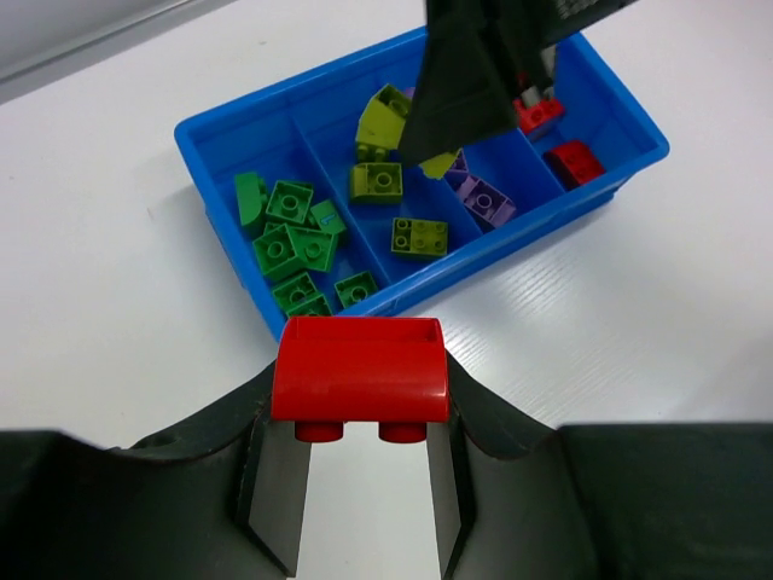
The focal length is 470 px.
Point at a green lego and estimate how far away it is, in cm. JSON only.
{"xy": [417, 238], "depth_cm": 40.0}
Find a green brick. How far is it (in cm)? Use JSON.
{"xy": [377, 181], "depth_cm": 41.5}
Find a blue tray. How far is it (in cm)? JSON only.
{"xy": [291, 129], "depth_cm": 41.2}
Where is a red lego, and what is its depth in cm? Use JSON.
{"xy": [573, 162], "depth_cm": 43.9}
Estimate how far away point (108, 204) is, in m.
0.416
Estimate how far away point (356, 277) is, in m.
0.383
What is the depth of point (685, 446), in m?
0.033
